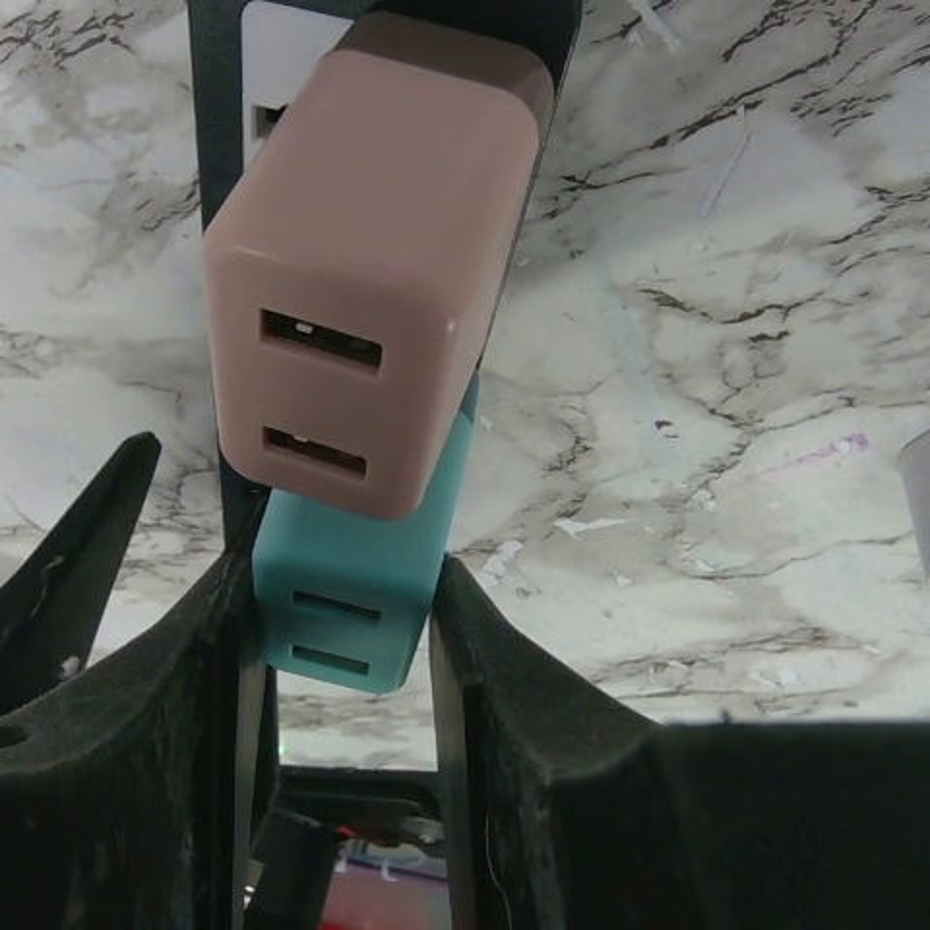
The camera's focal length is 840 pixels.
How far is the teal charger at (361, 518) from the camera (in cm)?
12.7
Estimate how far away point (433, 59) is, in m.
0.095
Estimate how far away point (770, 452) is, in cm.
18.4
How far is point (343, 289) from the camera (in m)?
0.083
